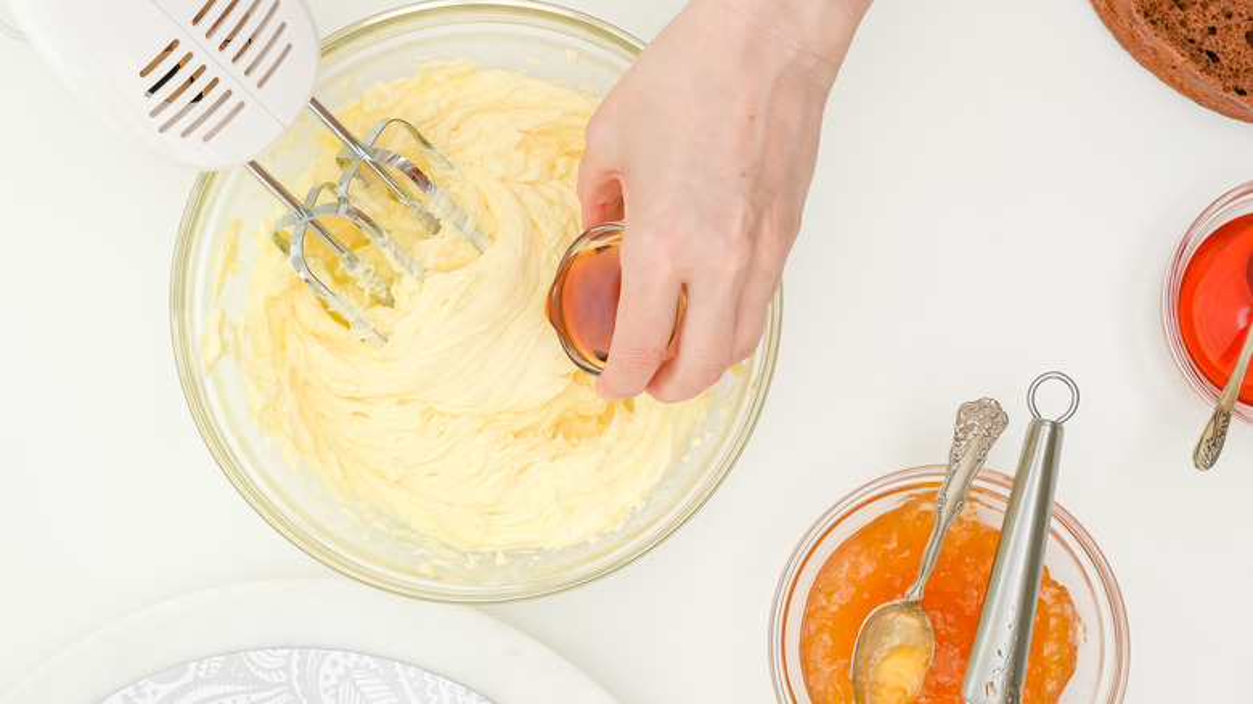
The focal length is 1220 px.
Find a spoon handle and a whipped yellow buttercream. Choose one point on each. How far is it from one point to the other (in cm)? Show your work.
Spoon handle: pixel (959, 476), depth ≈ 47.8 cm
Whipped yellow buttercream: pixel (460, 338), depth ≈ 48.3 cm
Difference across the image ≈ 20.3 cm
Depth difference = 48.3 - 47.8 = 0.5 cm
Straight-line distance = √(difference across the image² + depth difference²) = √(20.3² + 0.5²) = 20.3 cm
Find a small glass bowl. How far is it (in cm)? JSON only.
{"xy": [566, 306], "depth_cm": 48.7}
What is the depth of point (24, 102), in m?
0.507
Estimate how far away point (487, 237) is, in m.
0.493
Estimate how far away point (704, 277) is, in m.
0.412
